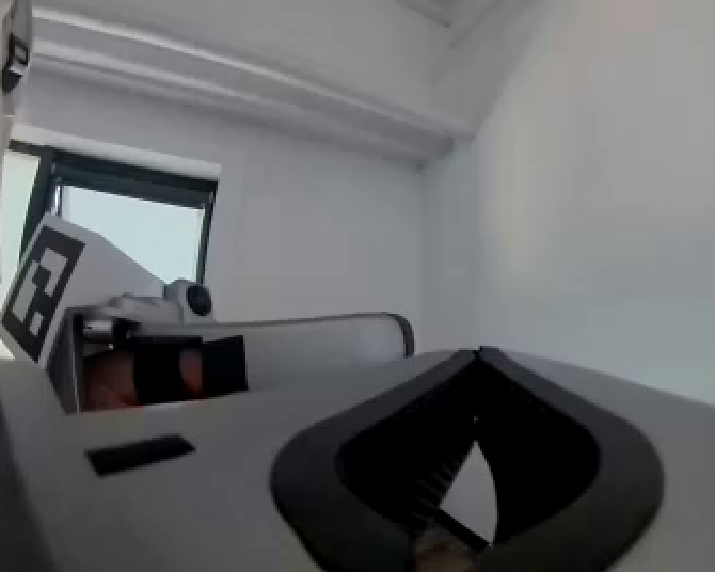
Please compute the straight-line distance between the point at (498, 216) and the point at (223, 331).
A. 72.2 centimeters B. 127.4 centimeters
B. 127.4 centimeters
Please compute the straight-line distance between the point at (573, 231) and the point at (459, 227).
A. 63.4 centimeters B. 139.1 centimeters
A. 63.4 centimeters
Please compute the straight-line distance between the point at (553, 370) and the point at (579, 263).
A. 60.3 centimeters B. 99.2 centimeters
B. 99.2 centimeters
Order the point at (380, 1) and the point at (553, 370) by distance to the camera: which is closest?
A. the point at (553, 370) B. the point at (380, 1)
A. the point at (553, 370)
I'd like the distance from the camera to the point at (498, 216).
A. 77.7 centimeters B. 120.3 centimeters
B. 120.3 centimeters
